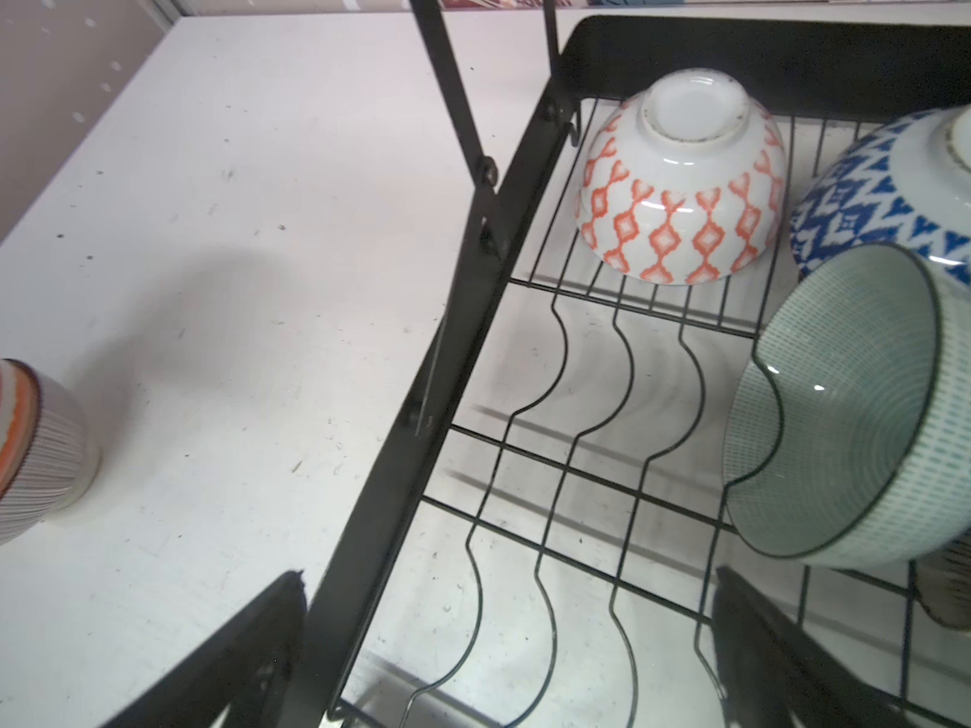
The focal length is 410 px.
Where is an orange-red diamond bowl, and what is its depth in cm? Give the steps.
Location: (680, 188)
Opposite edges: (587, 159), (784, 195)
Span in pixels = sqrt((784 - 587)^2 + (195 - 159)^2) = 200 px
Actual span: about 10.0 cm
Depth = focal length * actual span / span in pixels = 410 * 10.0 / 200 = 20.5 cm
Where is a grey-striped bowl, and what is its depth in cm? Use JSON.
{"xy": [50, 441], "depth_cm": 24.0}
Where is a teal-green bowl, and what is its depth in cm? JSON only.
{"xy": [863, 410], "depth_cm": 16.2}
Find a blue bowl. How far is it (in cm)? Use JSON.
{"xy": [951, 202], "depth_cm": 16.4}
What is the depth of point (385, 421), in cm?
25.8
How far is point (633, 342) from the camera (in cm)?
24.3
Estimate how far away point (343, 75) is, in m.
0.402
